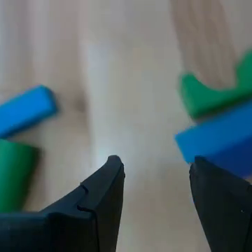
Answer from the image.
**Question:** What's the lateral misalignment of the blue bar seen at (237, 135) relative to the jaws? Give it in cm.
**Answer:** right 6.4

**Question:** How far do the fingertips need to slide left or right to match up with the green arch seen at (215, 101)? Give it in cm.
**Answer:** right 4.8

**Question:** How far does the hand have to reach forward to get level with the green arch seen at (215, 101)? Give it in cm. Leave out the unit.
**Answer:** 6.6

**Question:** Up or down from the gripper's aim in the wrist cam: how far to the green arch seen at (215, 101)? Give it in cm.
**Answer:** up 1.7

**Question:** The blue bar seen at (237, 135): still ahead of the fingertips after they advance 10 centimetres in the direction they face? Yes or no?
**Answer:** No

